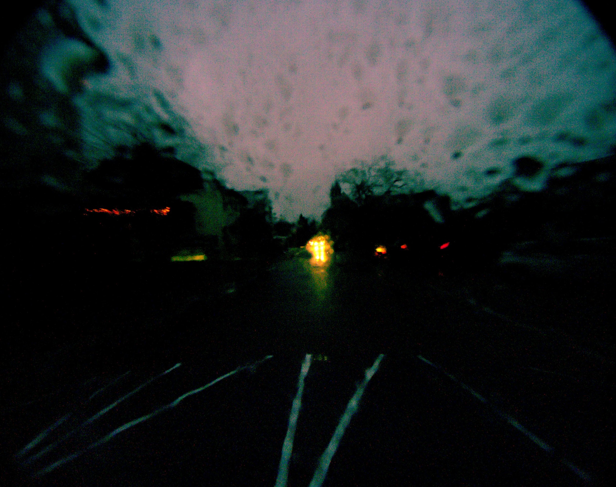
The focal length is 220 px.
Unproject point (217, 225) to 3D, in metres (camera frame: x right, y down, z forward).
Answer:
(-7.96, -1.79, 18.83)

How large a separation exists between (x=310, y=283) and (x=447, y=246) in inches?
508

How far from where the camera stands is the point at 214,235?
62.0ft

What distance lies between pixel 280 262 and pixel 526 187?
32.2 m

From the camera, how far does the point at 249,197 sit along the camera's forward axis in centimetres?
3775

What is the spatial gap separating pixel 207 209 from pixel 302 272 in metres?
11.7

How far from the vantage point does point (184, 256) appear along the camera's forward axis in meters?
15.0

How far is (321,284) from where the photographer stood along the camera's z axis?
8.39m

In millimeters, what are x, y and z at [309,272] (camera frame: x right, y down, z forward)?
(8, 1440, 11935)

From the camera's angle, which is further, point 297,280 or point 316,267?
point 316,267

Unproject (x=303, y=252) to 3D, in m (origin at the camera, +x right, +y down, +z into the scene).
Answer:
(-0.82, 0.97, 30.56)

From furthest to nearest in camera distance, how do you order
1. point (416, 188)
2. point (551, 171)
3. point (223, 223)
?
point (551, 171)
point (223, 223)
point (416, 188)

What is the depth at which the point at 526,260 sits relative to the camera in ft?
23.8

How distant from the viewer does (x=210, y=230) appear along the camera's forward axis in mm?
18808

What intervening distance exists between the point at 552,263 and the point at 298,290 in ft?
26.2

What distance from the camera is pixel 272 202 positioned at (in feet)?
88.0

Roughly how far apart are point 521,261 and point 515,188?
98.6ft

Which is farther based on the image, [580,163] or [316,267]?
[580,163]

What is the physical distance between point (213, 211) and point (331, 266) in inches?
456

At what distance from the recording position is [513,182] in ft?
96.0

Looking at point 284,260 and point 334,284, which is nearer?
point 334,284

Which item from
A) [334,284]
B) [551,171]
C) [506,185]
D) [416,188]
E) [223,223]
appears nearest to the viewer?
[334,284]

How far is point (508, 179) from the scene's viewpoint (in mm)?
30372
